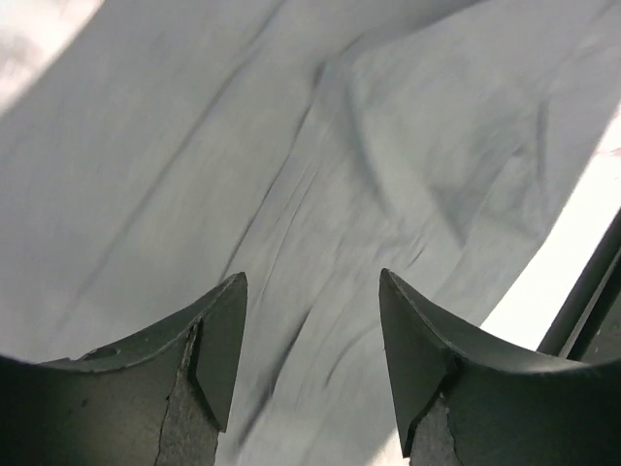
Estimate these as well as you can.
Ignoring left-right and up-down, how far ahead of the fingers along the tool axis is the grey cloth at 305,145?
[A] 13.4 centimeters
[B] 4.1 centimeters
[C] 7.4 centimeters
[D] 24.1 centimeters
A
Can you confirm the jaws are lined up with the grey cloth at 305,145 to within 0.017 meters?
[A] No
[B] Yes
A
